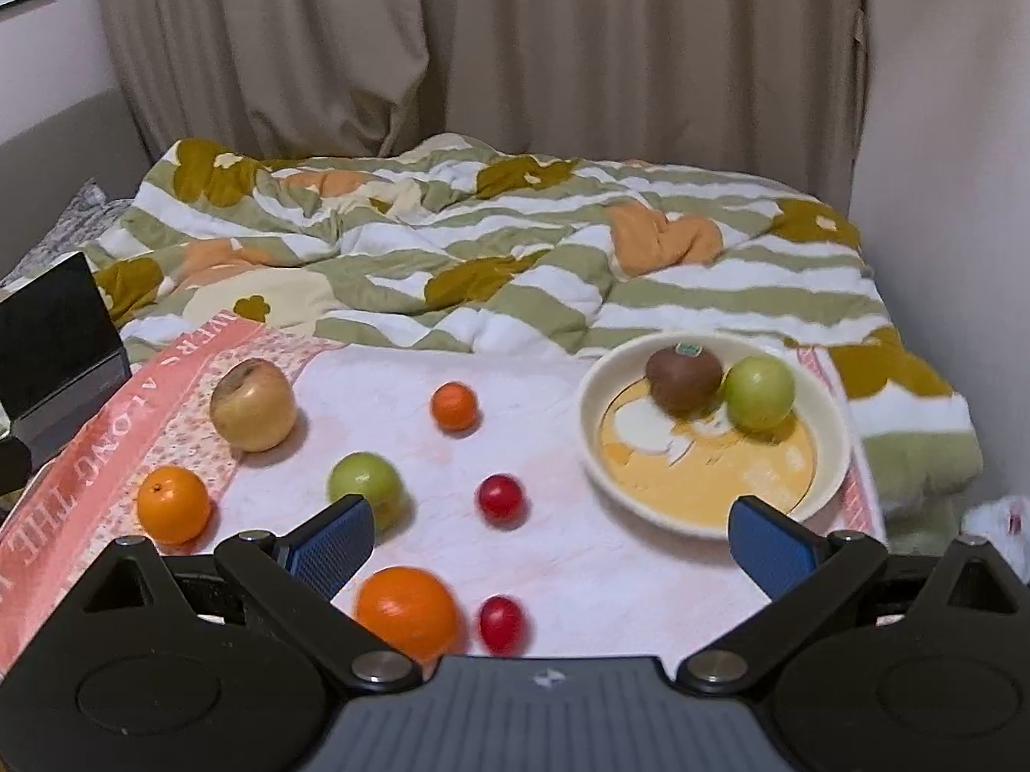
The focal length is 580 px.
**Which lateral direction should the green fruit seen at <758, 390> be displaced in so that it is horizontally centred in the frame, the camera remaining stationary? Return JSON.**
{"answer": "left"}

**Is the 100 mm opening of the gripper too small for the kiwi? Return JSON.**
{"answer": false}

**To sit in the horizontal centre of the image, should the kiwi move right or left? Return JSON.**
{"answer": "left"}

